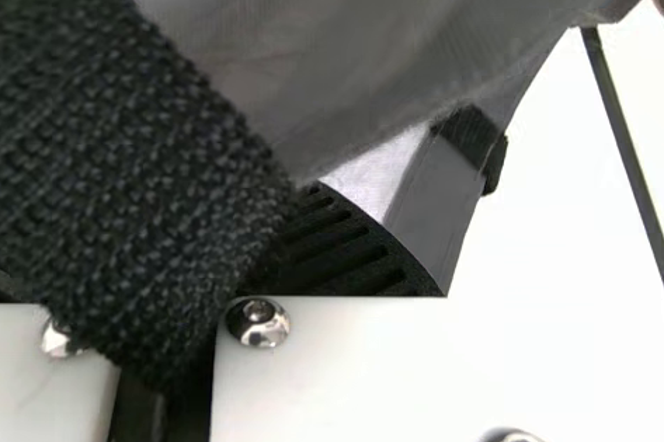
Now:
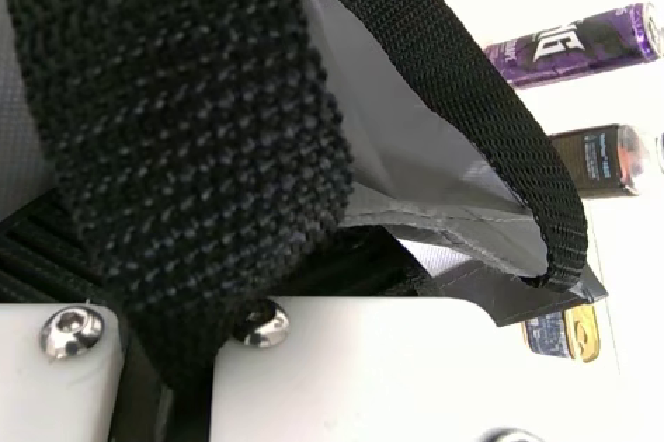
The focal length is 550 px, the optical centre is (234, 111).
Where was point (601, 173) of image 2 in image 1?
out of view
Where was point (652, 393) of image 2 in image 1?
out of view
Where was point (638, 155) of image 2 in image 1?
out of view
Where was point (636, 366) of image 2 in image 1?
out of view
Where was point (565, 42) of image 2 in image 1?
out of view
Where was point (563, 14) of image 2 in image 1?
out of view
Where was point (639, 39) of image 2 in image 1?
out of view
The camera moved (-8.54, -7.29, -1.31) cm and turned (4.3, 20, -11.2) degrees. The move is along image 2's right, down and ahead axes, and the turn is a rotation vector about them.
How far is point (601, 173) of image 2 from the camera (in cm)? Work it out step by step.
Match in image 1: out of view, so can't triangulate
Depth by eye ≈ 46.8 cm
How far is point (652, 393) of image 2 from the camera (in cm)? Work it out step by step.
Match in image 1: out of view, so can't triangulate
Depth by eye ≈ 60.5 cm
